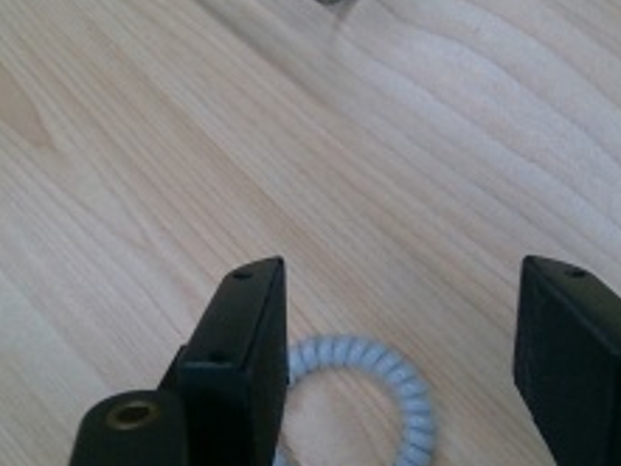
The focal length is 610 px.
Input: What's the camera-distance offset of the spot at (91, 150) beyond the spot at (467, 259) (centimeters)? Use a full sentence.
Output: Along the optical axis, the spot at (91, 150) lies beyond the spot at (467, 259) by 3.0 centimeters.
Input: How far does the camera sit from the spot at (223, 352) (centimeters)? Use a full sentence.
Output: From the lens, the spot at (223, 352) is about 7.5 centimeters away.
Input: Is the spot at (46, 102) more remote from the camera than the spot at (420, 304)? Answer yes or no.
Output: yes
